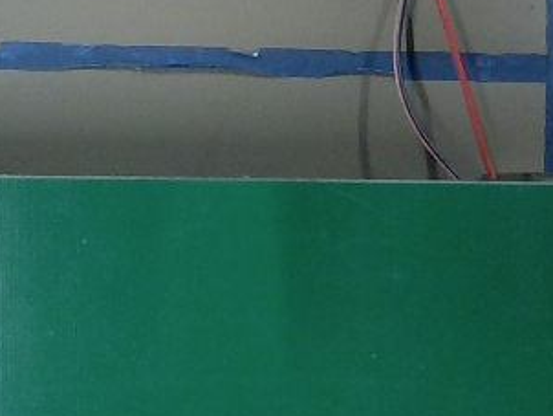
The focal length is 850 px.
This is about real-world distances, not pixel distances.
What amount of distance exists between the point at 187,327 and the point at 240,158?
3.35 inches

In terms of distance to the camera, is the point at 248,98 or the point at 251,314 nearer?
the point at 251,314

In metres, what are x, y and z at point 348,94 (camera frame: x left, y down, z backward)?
(-0.025, -0.039, -0.295)

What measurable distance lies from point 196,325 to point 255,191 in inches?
1.51

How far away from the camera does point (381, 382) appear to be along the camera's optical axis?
0.750ft

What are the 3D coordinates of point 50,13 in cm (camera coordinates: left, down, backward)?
(7.8, -6.7, -28.7)

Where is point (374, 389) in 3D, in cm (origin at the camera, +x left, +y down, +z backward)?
(-2.6, 4.8, -22.9)

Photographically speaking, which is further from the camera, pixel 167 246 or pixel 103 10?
pixel 103 10

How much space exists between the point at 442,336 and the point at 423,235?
27mm

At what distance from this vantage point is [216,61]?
0.955 ft

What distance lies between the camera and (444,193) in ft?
0.744

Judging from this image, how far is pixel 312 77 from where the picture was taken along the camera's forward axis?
294 millimetres

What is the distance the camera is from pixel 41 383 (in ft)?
0.728

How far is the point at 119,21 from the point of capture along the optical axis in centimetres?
28.8

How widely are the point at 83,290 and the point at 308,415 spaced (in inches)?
2.67

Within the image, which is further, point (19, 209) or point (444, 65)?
point (444, 65)

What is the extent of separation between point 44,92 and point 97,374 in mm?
110

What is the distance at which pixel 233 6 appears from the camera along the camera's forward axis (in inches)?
11.46

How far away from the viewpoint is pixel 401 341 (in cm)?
22.9

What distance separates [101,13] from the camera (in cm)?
28.8

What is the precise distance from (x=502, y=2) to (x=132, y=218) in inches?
6.21
